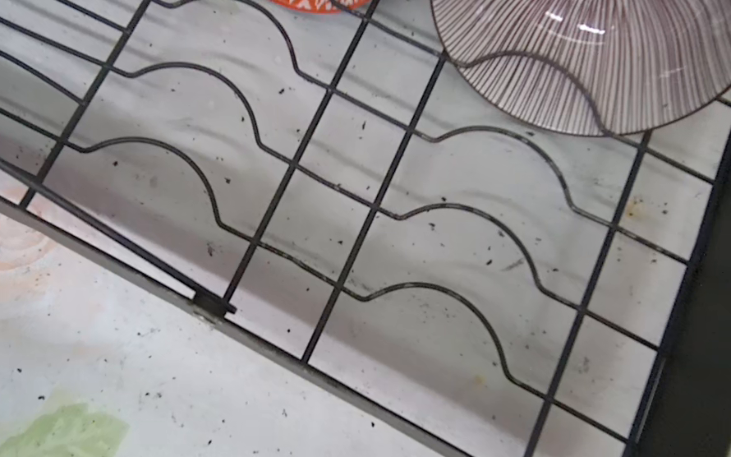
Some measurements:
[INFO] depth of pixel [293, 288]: 23.1 cm
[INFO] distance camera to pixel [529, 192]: 23.9 cm
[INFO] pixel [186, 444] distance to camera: 21.5 cm
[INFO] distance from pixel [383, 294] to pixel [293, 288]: 3.8 cm
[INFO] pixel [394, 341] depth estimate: 22.9 cm
